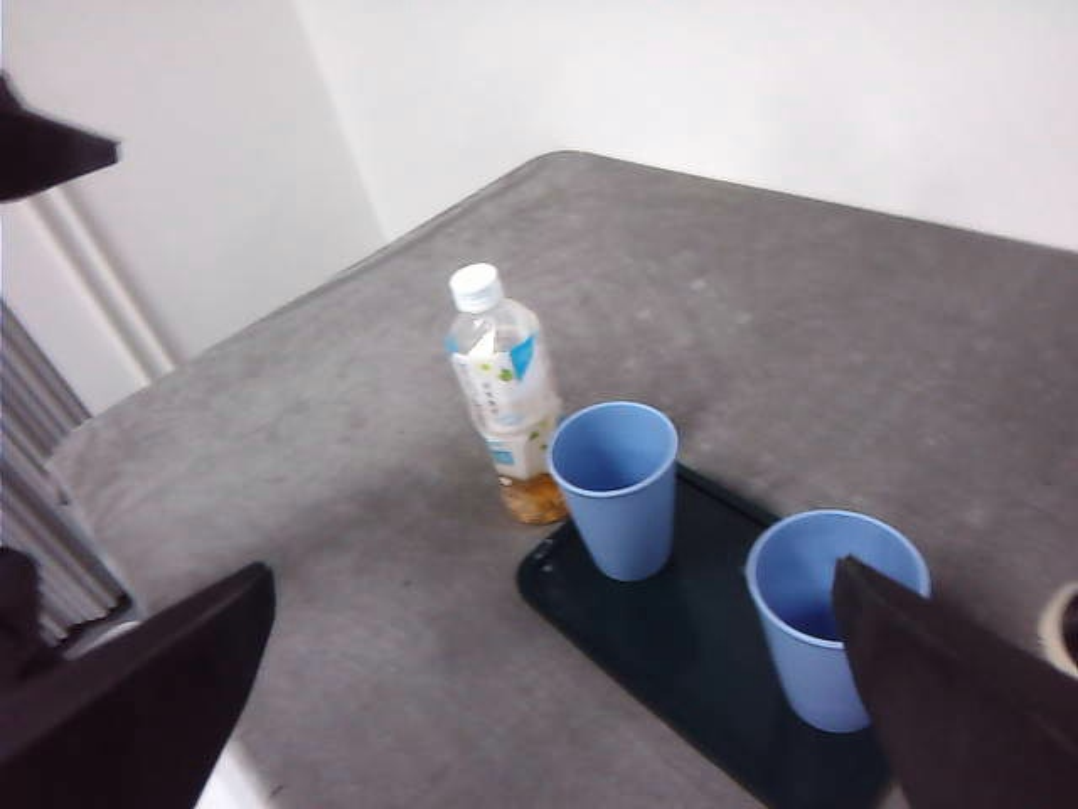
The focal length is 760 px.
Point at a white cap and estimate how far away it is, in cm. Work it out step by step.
Location: (474, 285)
Opposite edges: (452, 294), (499, 282)
Size in the image = sqrt((499 - 452)**2 + (294 - 282)**2) = 49 px
Real size ~ 3.0 cm
Distance from the camera = focal length * real size / size in the image = 760 * 3.0 / 49 = 46.5 cm
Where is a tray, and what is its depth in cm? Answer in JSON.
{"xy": [676, 636], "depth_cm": 48.5}
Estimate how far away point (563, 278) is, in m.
0.832
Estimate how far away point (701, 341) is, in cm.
70.2
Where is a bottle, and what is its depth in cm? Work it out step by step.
Location: (496, 346)
Opposite edges: (468, 407), (553, 379)
Size in the image = sqrt((553 - 468)**2 + (407 - 379)**2) = 89 px
Real size ~ 6.1 cm
Distance from the camera = focal length * real size / size in the image = 760 * 6.1 / 89 = 52.1 cm
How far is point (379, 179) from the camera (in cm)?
145.0
